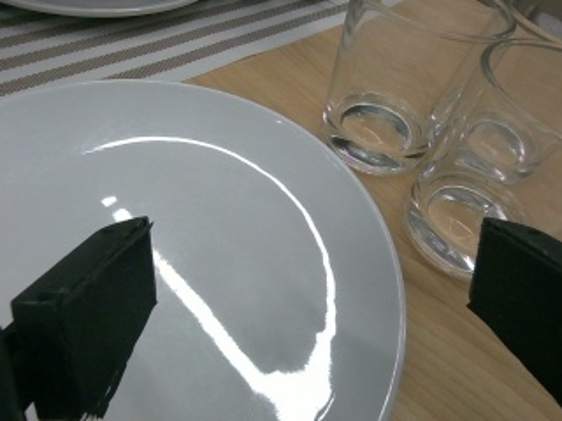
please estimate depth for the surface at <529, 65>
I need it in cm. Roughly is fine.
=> 16 cm
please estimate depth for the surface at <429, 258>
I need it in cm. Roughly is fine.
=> 18 cm
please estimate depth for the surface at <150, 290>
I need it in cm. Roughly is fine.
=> 9 cm
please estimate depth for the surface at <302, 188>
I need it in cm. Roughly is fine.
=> 18 cm
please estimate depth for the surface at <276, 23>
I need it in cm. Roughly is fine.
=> 31 cm
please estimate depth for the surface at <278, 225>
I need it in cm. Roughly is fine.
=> 17 cm
